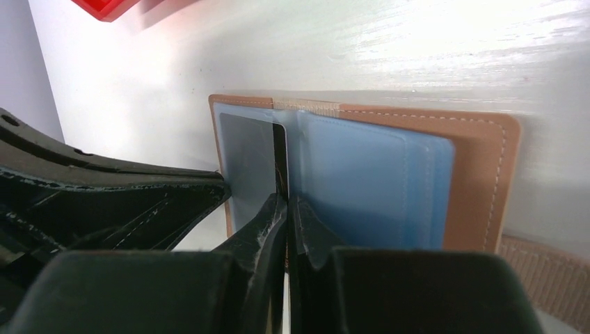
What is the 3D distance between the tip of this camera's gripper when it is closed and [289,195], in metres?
0.003

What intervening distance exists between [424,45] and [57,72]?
1.809 feet

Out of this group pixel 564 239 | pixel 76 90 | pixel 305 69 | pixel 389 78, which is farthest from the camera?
pixel 76 90

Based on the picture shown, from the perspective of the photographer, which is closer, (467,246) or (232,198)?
(467,246)

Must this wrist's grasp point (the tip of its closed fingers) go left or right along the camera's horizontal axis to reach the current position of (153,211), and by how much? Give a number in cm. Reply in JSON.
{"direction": "left", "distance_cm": 7.3}

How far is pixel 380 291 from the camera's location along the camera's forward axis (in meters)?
0.032

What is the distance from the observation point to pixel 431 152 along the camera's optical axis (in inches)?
3.94

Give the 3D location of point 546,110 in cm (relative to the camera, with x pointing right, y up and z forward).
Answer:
(7.4, 1.6, 8.7)

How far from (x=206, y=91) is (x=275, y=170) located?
3.38 inches

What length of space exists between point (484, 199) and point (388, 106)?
1.87 inches

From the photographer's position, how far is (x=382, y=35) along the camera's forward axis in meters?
0.114

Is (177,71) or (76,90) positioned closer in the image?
(177,71)

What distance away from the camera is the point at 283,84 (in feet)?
0.503

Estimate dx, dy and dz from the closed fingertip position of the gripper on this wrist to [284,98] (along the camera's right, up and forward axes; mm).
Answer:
(-1, 53, 6)

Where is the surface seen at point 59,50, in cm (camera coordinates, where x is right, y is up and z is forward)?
(-33.2, 16.4, 42.2)

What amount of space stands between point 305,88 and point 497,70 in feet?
0.255

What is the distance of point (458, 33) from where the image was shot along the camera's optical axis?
0.097 meters

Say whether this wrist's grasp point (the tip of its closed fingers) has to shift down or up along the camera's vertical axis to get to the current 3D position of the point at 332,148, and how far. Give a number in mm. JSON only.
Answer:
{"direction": "up", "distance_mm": 26}

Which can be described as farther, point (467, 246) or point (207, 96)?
point (207, 96)

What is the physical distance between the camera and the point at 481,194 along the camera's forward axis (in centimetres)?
9.8

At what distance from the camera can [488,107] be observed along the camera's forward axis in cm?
9.6

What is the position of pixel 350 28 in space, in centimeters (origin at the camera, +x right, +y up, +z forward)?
(2.4, 5.6, 12.2)

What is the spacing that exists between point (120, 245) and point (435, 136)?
0.519 ft

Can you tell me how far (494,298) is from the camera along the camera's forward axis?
3.1 centimetres

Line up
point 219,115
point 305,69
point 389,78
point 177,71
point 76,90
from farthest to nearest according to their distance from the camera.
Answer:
point 76,90 → point 177,71 → point 219,115 → point 305,69 → point 389,78

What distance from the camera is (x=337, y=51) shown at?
12.8cm

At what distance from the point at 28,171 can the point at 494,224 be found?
0.584 feet
